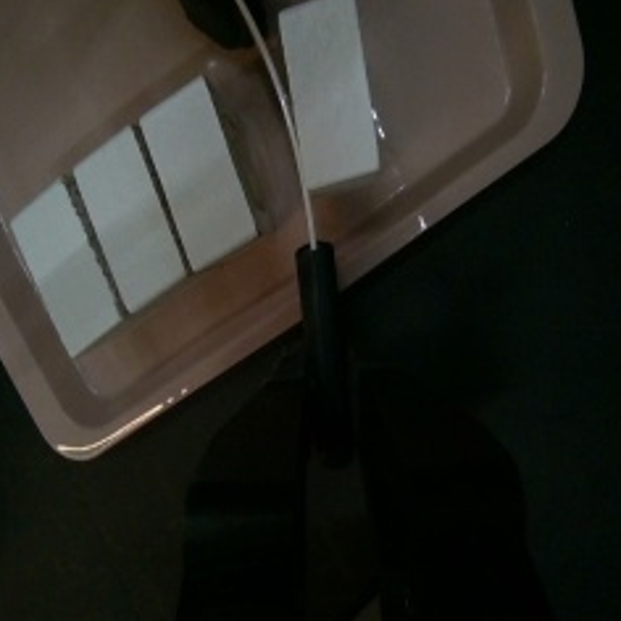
Input: Do you think the surface at (138, 611) or the surface at (382, 282) is closer to the camera?
Output: the surface at (382, 282)
Input: Report the point-to-point distance between the surface at (59, 519) and the surface at (67, 511).
Output: 0.2 in
Input: Compute the depth of the surface at (67, 511) in camera coordinates.
Output: 7.3 in
Input: Which sits in front relative to the camera, the surface at (59, 519) or the surface at (288, 259)?
Output: the surface at (288, 259)
Input: So how far away from us is the surface at (498, 251) in this picture?
Output: 6.0 in
Input: How far into the scene is the surface at (85, 111), counting from the camera?
Output: 6.5 in
